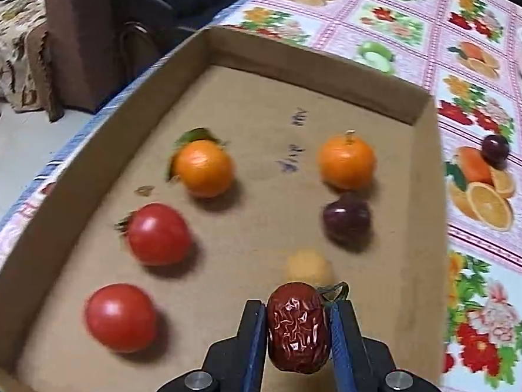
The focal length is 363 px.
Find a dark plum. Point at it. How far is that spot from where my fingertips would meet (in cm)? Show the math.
Where the fingertips would meet: pixel (296, 312), depth ≈ 13.1 cm
Dark plum: pixel (346, 218), depth ≈ 19.8 cm
Ahead = object depth − fingertip depth = 19.8 − 13.1 = 6.7 cm
Right of the fingertips ≈ 2.7 cm
Down from the fingertips ≈ -3.5 cm
Straight-line distance = √(ahead² + right² + down²) = √(6.7² + 2.7² + (-3.5)²) = 8.0 cm
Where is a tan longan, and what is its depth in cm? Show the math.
Position in the image: (308, 268)
Edges: (286, 262), (332, 271)
Size in the image = √((332 − 286)² + (271 − 262)²) = 47 px
Actual size ≈ 2.3 cm
Distance from the camera = focal length × actual size / size in the image = 363 × 2.3 / 47 = 17.8 cm
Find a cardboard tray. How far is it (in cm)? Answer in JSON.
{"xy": [427, 109], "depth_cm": 27.6}
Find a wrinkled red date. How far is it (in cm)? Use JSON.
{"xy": [298, 333], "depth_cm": 11.2}
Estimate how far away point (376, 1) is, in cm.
44.5
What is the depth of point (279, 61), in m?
0.29
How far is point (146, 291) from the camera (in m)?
0.17
